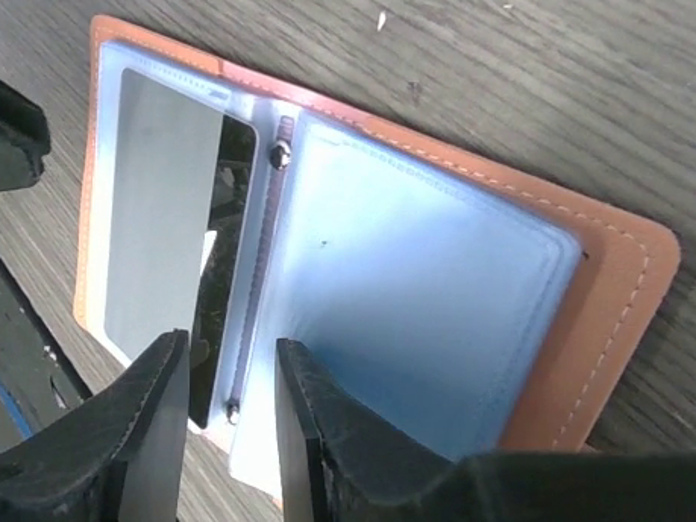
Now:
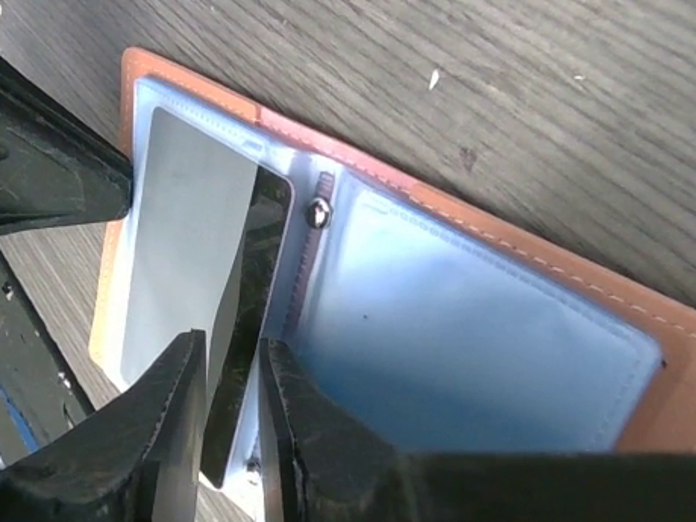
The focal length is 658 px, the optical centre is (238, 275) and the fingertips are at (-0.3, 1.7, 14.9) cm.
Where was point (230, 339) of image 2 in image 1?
[205, 283]
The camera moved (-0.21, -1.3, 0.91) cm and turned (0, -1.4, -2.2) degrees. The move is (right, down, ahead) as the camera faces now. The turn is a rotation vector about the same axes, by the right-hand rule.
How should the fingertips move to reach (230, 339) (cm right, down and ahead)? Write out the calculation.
Match in image 1: (205, 283)
Lens distortion: small
With the camera's turn undone = (205, 283) rotated by (0, 1.4, 2.2) degrees = (221, 282)
Disparity in y = 282 − 339 = -57 px
Pixels from centre = 282 − 275 = 7 px
Depth = (focal length × move down − pixels from centre × move ahead) ÷ disparity = (658 × (-1.3) − 7 × 0.91) ÷ (-57) = (-855.4 − 6.37) ÷ (-57) = -861.77 ÷ (-57) = 15.1 cm
Right of the camera = (x − centre x) × depth ÷ focal length = (230 − 238) × 15.1 ÷ 658 = -0.2 cm
Down from the camera = (y − centre y) × depth ÷ focal length = (339 − 275) × 15.1 ÷ 658 = 1.5 cm
Offset = (right, down, depth) − fingertips = (-0.2, 1.5, 15.1) − (-0.3, 1.7, 14.9) = (0.1, -0.2, 0.2) cm
Is that point where the fingertips would close? yes
